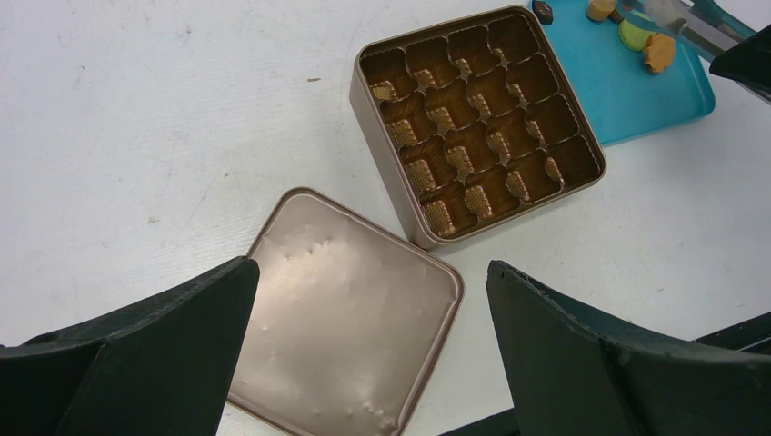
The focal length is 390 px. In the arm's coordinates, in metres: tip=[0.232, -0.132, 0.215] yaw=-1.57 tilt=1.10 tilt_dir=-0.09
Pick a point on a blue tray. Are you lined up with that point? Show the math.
Blue tray: pixel (638, 102)
Where the gripper would land if it went straight down: (337, 289)
Error right in the picture ≈ 0.327 m
Error up in the picture ≈ 0.213 m
Picture right, in the arm's axes = (cos(yaw), sin(yaw)) = (cos(-1.57), sin(-1.57)) = (0.001, -1.000)
Picture up, in the arm's axes = (-sin(yaw), cos(yaw)) = (1.000, 0.001)
Move = error right * picture right + error up * picture up = 0.327 * (0.001, -1.000) + 0.213 * (1.000, 0.001) = (0.213, -0.327) m
Goal = tip + move = (0.232, -0.132) + (0.213, -0.327) = (0.445, -0.459) m
Distance to move = sqrt(0.213^2 + (-0.327)^2) = 0.390 m
Lined up (within 0.02 m)? 0.390 >= 0.02, so no
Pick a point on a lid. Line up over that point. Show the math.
Lid: pixel (357, 302)
Where the gripper would land if it went straight down: (337, 289)
Error right in the picture ≈ 0.018 m
Error up in the picture ≈ -0.010 m
Picture right, in the arm's axes = (cos(yaw), sin(yaw)) = (cos(-1.57), sin(-1.57)) = (0.001, -1.000)
Picture up, in the arm's axes = (-sin(yaw), cos(yaw)) = (1.000, 0.001)
Move = error right * picture right + error up * picture up = 0.018 * (0.001, -1.000) + (-0.010) * (1.000, 0.001) = (-0.010, -0.018) m
Goal = tip + move = (0.232, -0.132) + (-0.010, -0.018) = (0.222, -0.150) m
Distance to move = sqrt((-0.010)^2 + (-0.018)^2) = 0.021 m
Lined up before the move (within 0.02 m)? 0.021 >= 0.02, so no
